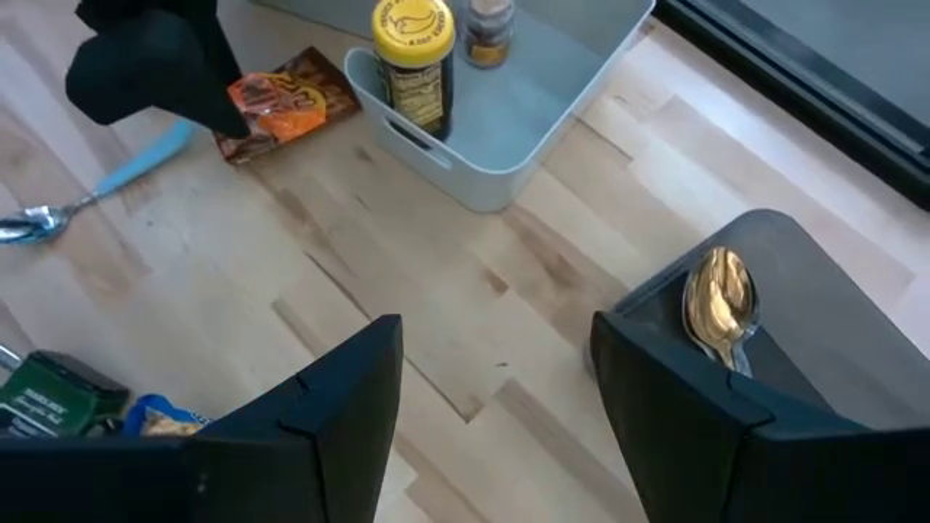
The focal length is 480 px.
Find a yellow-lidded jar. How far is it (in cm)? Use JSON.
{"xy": [411, 22], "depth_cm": 27.4}
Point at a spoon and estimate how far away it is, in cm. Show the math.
Location: (721, 314)
Endpoints: (684, 303), (758, 315)
Size in pixels = √((758 - 684)² + (315 - 303)²) = 75 px
Actual size ≈ 5.0 cm
Depth = focal length · actual size / size in pixels = 480 · 5.0 / 75 = 32.0 cm
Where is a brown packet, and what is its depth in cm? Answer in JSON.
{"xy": [295, 99], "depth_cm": 36.8}
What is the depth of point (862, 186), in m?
0.368
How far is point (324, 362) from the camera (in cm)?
8.0
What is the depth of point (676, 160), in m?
0.375
